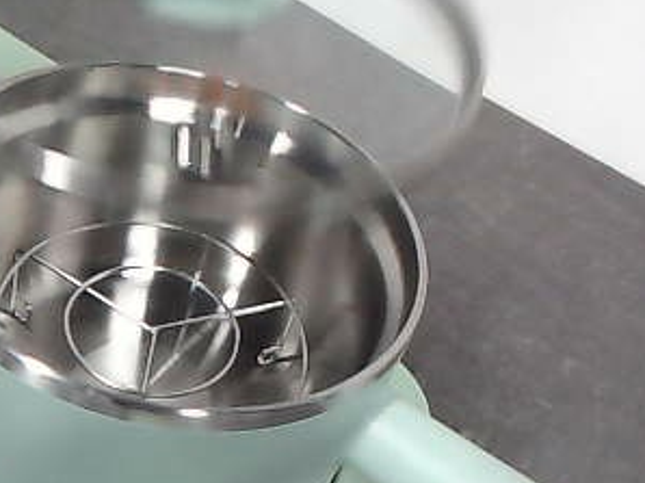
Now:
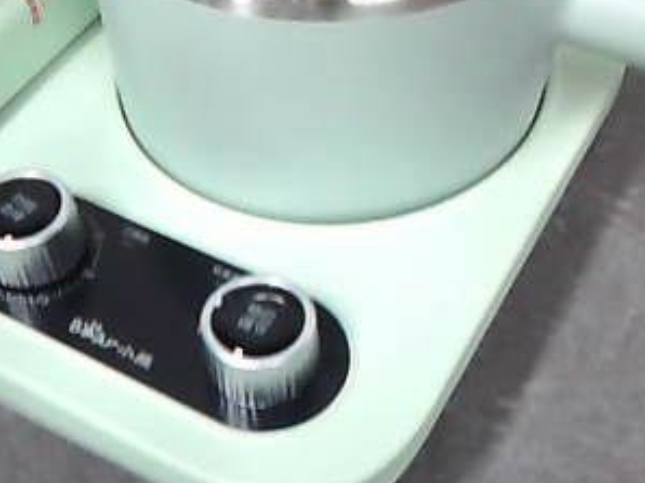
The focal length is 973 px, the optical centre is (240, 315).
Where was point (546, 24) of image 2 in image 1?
[335, 451]
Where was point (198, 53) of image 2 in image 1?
out of view
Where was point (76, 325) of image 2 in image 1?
out of view
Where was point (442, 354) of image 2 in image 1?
out of view
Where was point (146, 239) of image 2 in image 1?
out of view
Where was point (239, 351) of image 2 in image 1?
out of view
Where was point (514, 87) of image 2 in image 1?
out of view
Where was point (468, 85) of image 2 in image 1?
out of view
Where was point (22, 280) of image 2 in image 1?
out of view
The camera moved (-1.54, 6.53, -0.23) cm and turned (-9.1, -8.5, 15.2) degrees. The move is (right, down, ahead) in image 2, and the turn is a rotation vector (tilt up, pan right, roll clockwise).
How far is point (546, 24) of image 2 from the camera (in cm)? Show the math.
Match in image 1: (335, 451)
Lens distortion: small
With the camera's turn undone = (335, 451) rotated by (9.1, 8.5, -15.2) degrees = (494, 249)
Disparity in y = 249 − 24 = 225 px
Pixels from centre = 249 − 315 = -66 px
Depth = (focal length × move down − pixels from centre × move ahead) / disparity = (973 × 6.53 − (-66) × (-0.23)) / 225 = (6353.69 − 15.18) / 225 = 6338.51 / 225 = 28.2 cm
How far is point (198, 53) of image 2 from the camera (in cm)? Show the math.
Match in image 1: out of view, so can't triangulate
Estimated depth ≈ 27.7 cm
